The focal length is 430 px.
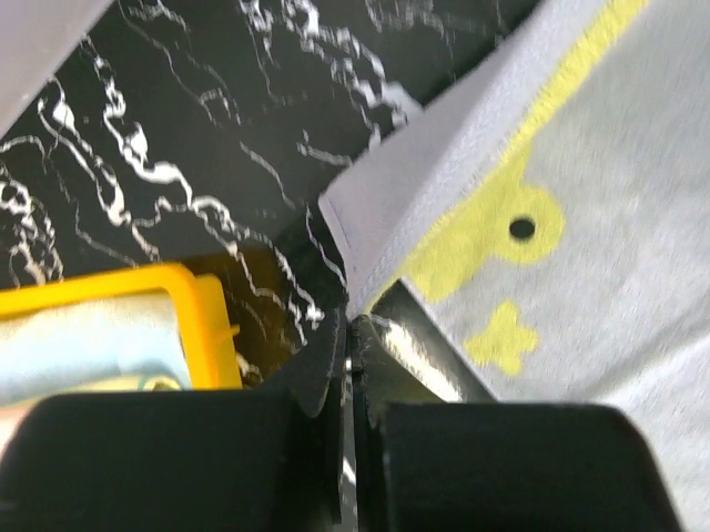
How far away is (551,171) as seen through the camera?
9.53 inches

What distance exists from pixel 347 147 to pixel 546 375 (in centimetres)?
18.2

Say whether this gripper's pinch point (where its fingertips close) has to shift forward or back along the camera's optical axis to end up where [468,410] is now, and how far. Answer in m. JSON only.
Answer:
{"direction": "back", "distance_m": 0.116}

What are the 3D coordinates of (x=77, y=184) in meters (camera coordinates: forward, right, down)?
(0.305, -0.199, -0.061)

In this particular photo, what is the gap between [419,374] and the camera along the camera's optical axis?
0.274 m

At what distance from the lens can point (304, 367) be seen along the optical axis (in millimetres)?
93

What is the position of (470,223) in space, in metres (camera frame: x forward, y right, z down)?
(0.252, 0.067, -0.027)

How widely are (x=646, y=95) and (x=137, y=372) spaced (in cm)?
34.3

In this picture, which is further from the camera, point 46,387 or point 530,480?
point 46,387

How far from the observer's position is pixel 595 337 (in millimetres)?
250

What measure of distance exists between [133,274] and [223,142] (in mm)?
102

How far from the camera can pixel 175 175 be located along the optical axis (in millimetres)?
289

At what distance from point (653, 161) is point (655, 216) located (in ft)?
0.098

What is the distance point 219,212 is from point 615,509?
28.4cm

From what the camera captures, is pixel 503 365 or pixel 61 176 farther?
pixel 61 176

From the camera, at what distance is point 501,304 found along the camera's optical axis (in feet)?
0.845

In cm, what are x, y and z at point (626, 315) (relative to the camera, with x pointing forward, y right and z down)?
(24.5, 15.4, 2.6)

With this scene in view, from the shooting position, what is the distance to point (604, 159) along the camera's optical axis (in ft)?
0.774

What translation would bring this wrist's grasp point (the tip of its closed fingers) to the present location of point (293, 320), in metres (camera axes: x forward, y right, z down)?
(0.137, -0.040, 0.014)

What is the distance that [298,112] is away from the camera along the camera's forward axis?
0.266 metres

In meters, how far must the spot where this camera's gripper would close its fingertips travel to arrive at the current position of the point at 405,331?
0.129

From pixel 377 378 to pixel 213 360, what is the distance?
0.576ft

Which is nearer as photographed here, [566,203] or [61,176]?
[566,203]

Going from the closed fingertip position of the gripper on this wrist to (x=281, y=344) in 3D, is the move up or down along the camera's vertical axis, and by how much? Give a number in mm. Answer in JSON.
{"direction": "down", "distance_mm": 30}

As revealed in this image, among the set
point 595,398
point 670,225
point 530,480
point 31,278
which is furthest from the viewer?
point 31,278

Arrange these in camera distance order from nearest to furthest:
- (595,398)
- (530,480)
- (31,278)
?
(530,480) < (595,398) < (31,278)

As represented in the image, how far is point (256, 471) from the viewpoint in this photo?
0.032m
